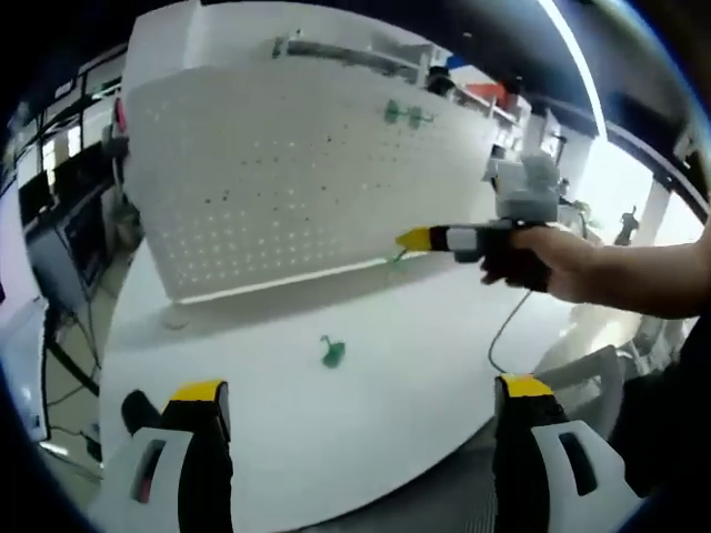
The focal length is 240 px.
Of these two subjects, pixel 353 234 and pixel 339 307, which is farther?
pixel 353 234

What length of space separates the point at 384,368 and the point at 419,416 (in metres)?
0.089

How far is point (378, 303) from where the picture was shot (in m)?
0.424

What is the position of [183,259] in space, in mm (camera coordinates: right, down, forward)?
(-277, -19, 299)

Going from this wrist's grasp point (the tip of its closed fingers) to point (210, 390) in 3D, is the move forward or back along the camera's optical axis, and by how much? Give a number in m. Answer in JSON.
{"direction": "back", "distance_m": 0.042}

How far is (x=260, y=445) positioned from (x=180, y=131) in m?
0.397

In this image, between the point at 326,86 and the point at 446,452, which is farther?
the point at 326,86

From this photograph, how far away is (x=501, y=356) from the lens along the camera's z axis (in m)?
0.348

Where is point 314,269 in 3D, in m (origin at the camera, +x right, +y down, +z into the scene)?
(-0.085, -0.004, 0.447)

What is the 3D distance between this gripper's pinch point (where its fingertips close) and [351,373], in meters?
0.204

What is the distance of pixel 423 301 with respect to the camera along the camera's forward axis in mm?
445

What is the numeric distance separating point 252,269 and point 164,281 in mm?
166

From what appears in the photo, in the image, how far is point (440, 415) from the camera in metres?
0.263

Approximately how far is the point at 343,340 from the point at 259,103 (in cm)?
35.9

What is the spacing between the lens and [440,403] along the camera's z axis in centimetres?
27.8

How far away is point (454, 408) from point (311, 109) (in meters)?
0.460

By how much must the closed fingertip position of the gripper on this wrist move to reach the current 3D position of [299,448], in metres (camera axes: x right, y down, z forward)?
(-0.067, 0.155, 0.088)

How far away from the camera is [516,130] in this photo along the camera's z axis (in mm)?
3246

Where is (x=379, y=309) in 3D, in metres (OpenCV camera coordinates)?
(0.035, 0.067, 0.415)

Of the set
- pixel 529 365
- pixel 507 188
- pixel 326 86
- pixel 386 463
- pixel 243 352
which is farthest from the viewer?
pixel 529 365

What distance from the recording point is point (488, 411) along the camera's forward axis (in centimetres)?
26.6

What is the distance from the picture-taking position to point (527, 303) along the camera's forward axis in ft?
1.569

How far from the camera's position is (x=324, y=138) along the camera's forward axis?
0.990ft

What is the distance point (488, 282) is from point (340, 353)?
0.223 metres

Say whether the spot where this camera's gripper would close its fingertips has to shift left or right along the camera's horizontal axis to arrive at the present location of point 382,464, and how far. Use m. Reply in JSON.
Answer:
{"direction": "right", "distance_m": 0.030}

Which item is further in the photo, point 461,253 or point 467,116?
point 467,116

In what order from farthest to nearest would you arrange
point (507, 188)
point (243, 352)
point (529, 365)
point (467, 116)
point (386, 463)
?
point (467, 116) → point (529, 365) → point (243, 352) → point (386, 463) → point (507, 188)
